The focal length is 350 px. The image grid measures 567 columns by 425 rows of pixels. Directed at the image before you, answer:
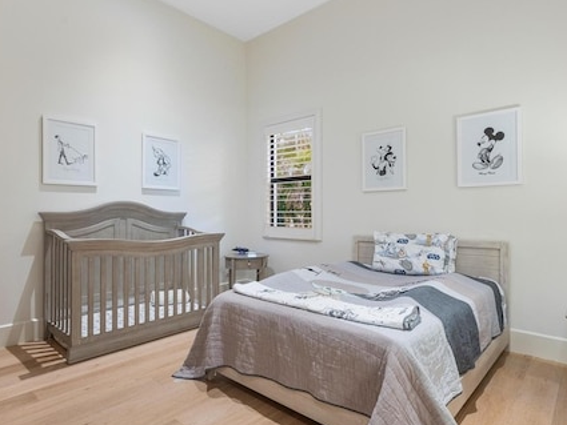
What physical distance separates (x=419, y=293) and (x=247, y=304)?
1.01 metres

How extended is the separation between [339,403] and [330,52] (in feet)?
11.4

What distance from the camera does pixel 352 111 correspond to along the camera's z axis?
3.68 meters

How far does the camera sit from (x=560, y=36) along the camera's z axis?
2589 millimetres

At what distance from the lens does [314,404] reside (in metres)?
1.72

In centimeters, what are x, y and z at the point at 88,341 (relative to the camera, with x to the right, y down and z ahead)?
(-143, 95, 251)

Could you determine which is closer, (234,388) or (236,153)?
(234,388)

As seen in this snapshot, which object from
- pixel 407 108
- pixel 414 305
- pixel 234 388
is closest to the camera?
pixel 414 305

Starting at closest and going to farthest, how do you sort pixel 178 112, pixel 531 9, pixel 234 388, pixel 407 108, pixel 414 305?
1. pixel 414 305
2. pixel 234 388
3. pixel 531 9
4. pixel 407 108
5. pixel 178 112

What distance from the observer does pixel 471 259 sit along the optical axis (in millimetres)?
2908

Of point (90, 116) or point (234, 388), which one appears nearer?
point (234, 388)

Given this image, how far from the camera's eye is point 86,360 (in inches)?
98.4

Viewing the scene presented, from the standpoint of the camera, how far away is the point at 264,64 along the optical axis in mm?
4517

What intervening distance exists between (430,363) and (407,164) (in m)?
2.10

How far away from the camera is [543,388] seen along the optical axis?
7.26 ft

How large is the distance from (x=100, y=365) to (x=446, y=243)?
279 centimetres

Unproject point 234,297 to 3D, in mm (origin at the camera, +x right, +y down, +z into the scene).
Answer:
(-316, 536, 2185)

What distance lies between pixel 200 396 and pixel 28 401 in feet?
3.20

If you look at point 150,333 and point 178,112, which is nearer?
point 150,333

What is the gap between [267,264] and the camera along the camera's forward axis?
173 inches

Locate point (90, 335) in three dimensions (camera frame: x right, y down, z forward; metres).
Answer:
(-1.42, 0.90, 2.51)

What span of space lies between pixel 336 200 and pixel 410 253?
1.07 meters

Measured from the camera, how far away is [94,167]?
3.18 m
